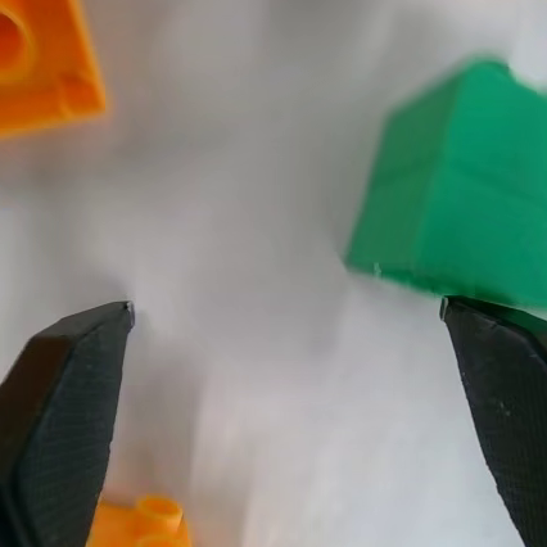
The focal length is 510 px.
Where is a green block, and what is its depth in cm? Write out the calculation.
Pixel: (479, 189)
Edges: (450, 293), (513, 79)
Span in the image = √((513 - 450)² + (293 - 79)²) = 223 px
Physical span ≈ 4.0 cm
Depth = focal length × physical span / span in the image = 510 × 4.0 / 223 = 9.1 cm
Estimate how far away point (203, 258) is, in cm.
11.4
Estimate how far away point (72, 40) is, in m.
0.086
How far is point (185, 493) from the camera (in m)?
0.115
